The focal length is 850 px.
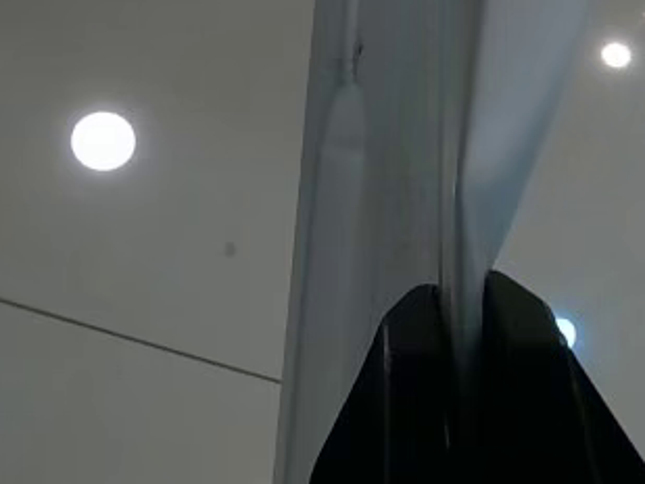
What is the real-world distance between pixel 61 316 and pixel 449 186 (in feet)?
2.08

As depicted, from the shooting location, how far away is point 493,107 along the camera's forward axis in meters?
0.09

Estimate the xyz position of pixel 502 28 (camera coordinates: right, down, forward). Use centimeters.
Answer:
(1.9, -2.3, 8.7)

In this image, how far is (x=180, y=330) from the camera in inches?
28.20

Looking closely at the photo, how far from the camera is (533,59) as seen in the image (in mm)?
88

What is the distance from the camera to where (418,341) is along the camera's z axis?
84 millimetres

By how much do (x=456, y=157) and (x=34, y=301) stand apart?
0.63 meters

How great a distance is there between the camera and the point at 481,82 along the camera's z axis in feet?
0.29

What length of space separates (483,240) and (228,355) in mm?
655

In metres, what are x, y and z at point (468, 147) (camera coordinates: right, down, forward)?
(0.015, -0.010, 0.087)

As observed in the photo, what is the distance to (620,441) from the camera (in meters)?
0.07

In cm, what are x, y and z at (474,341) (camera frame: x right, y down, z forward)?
(1.6, 1.0, 8.7)

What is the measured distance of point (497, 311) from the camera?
8.4 cm

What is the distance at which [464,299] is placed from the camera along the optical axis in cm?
8.7

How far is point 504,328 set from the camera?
83 millimetres
